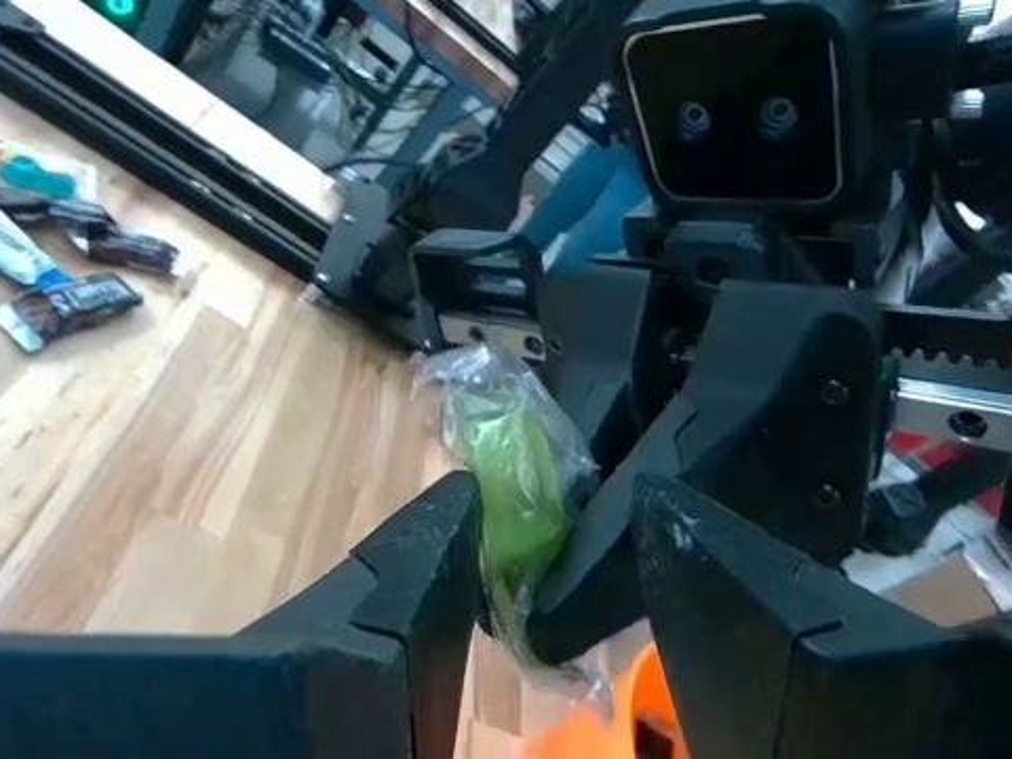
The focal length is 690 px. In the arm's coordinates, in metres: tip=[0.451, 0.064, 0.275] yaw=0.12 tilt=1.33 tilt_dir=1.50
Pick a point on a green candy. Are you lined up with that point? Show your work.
Green candy: pixel (519, 490)
Where the gripper would land, going straight down: (541, 524)
Gap right in the picture: about -0.006 m
Gap up in the picture: about 0.004 m
Picture right, in the arm's axes = (cos(yaw), sin(yaw)) = (cos(0.12), sin(0.12)) = (0.993, 0.120)
Picture up, in the arm's axes = (-sin(yaw), cos(yaw)) = (-0.120, 0.993)
Move = gap right * picture right + gap up * picture up = -0.006 * (0.993, 0.120) + 0.004 * (-0.120, 0.993) = (-0.006, 0.003) m
Target = tip + move = (0.451, 0.064) + (-0.006, 0.003) = (0.445, 0.067) m
Distance to move = sqrt((-0.006)^2 + 0.003^2) = 0.007 m
Lined up (within 0.02 m)? 0.007 < 0.02, so yes
